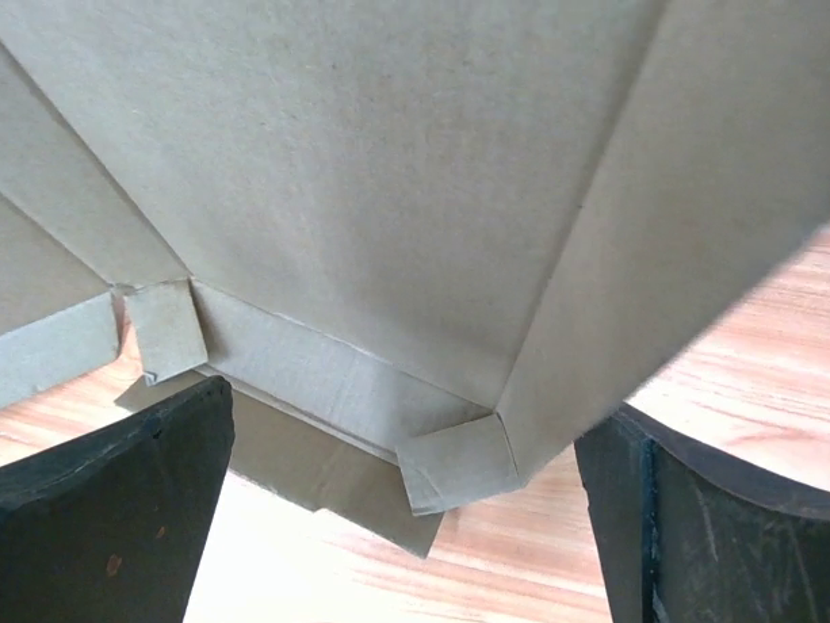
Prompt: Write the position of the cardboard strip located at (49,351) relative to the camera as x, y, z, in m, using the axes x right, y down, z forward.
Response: (-0.152, 0.012, 0.233)

